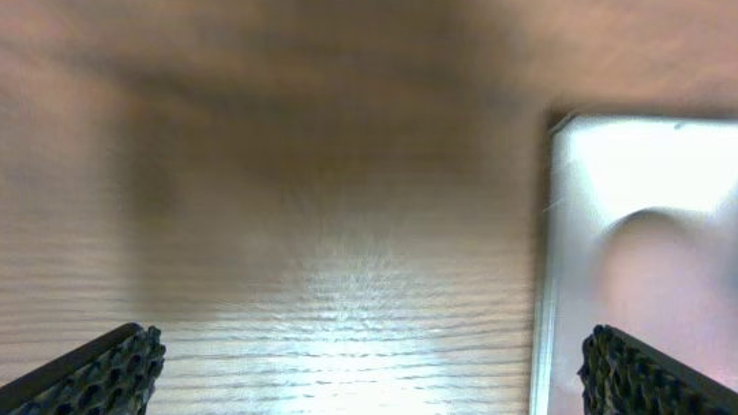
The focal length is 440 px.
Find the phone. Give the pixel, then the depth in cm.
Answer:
[654, 264], 16.8 cm

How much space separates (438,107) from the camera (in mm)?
153

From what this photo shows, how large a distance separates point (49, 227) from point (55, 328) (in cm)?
3.2

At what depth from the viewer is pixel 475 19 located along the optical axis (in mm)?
152

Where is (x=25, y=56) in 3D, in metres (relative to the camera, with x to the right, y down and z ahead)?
(-0.105, -0.046, 0.134)

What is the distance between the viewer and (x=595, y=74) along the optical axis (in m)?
0.160

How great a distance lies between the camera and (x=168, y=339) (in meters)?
0.146

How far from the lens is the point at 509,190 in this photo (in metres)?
0.158

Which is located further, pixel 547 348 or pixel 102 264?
pixel 547 348

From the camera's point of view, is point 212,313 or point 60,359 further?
point 212,313

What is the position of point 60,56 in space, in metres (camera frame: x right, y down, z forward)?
(-0.096, -0.047, 0.135)

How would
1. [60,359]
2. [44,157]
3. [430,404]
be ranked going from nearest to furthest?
[60,359]
[44,157]
[430,404]

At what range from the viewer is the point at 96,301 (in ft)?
0.467

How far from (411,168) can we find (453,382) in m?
0.079

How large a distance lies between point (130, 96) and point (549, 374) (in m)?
0.174

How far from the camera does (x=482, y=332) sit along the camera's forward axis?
0.161m

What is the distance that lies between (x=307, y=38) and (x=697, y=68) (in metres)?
0.147

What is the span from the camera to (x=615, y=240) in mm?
165
